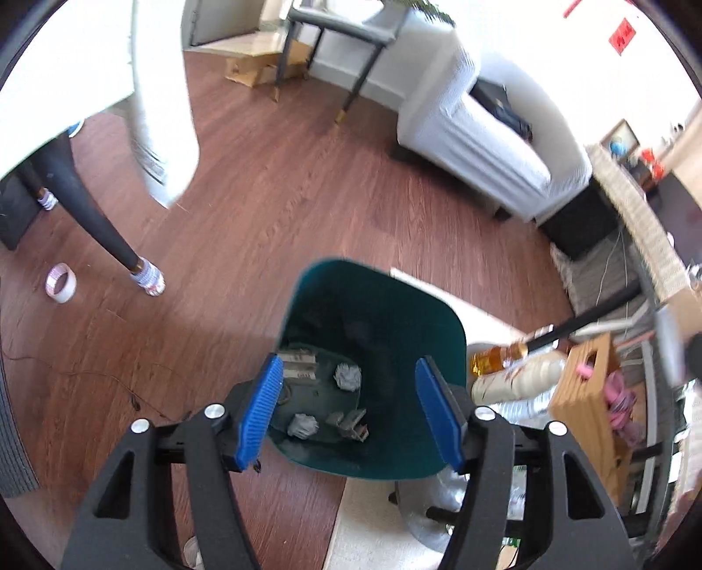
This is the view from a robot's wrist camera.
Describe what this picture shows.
A black gripper with blue fingertips is held over a dark green bin with a few bits of trash in it, in a room with a wood-look floor, a pale covered armchair and a cluttered shelf on the right.
What is the depth value of the spot at pixel (269, 345) in metres? Return JSON.
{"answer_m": 0.500}
I'd like the distance from the camera to the spot at pixel (328, 224). I need it in metres. Return JSON.
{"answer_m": 0.685}
depth of the spot at pixel (328, 120) relative to the spot at pixel (326, 378), how much more
I need it in metres. Return JSON.
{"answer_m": 0.429}
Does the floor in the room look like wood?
Yes, the floor has a reddish-brown wood look.
Give me the range from the camera to the green trash bin near (395, 307). I need it in metres. Return JSON.
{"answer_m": 0.362}
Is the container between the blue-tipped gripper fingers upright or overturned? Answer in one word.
Upright
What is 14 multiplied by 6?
14 multiplied by 6 is 84.
